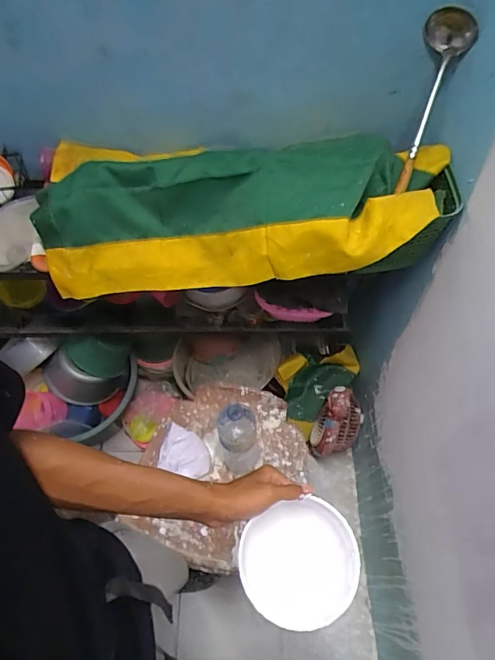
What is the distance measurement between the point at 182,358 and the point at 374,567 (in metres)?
0.846

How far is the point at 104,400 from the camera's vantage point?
137.1cm

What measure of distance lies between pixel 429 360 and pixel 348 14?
0.741 metres

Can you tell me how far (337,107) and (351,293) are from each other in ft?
1.458

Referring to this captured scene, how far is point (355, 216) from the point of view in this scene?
2.676ft

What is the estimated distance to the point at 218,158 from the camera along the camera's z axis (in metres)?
0.874

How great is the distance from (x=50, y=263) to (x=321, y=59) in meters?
0.732

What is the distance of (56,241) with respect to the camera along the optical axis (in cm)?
90.8

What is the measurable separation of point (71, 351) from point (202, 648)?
926 mm

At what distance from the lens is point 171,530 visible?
1037 mm

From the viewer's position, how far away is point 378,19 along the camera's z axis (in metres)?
0.894

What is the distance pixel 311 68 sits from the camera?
3.307 ft

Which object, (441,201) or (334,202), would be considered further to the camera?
(441,201)

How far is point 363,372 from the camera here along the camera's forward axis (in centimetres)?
132.2

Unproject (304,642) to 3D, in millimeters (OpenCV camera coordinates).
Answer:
(156, 855, 1238)

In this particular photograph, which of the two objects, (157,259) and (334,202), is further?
(157,259)

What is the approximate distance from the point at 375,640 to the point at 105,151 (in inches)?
57.61

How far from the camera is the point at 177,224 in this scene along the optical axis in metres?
0.921

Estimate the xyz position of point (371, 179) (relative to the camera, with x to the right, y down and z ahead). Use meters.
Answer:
(0.220, -0.267, 0.807)

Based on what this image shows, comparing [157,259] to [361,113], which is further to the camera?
[361,113]

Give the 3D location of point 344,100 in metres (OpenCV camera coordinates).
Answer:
(0.229, -0.540, 1.067)

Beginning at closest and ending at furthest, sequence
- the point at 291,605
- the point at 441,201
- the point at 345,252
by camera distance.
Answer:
the point at 291,605 → the point at 345,252 → the point at 441,201

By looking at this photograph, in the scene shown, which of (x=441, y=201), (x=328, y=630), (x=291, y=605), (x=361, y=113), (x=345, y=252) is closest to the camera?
(x=291, y=605)
